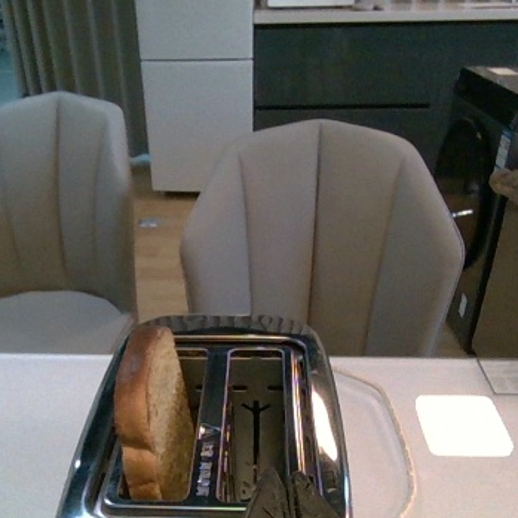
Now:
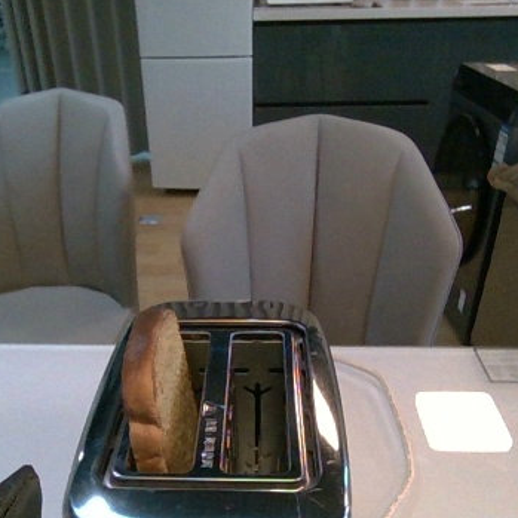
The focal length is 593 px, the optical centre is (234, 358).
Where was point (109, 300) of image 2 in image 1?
[107, 305]
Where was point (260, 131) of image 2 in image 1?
[261, 135]
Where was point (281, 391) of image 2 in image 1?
[280, 409]
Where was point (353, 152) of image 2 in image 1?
[355, 157]
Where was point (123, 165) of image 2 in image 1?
[122, 169]
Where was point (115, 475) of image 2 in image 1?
[106, 503]
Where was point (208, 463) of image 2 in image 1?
[204, 491]
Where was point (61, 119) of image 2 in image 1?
[60, 123]
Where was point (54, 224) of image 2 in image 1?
[52, 229]
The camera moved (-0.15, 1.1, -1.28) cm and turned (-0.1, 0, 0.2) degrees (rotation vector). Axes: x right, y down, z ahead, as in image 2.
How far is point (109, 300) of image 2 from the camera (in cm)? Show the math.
Match in image 1: (107, 305)
Lens distortion: small
Without the rotation = (107, 305) rotated by (0.1, 0, -0.2) degrees = (107, 304)
Disparity in y = 304 − 300 = 4 px, too small to triangulate
Depth ≈ 146.9 cm
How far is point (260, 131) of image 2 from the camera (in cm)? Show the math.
Match in image 1: (261, 135)
Lens distortion: small
Without the rotation = (261, 135) rotated by (0.1, 0, -0.2) degrees = (260, 134)
Disparity in y = 134 − 131 = 3 px, too small to triangulate
Depth ≈ 104.8 cm
